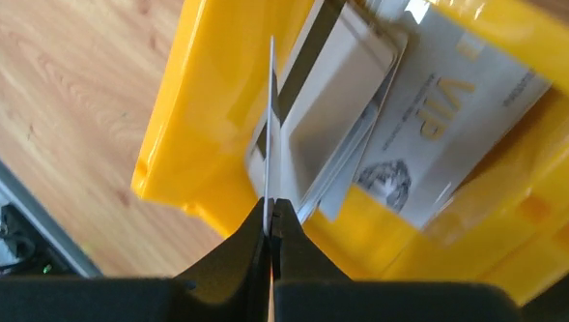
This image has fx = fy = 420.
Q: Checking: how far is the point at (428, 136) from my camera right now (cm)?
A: 15.9
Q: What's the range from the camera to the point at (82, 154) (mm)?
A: 353
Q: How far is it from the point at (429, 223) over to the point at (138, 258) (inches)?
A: 10.7
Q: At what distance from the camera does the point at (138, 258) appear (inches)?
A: 14.2
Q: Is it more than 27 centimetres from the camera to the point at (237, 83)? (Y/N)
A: N
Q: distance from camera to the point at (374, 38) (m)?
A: 0.147
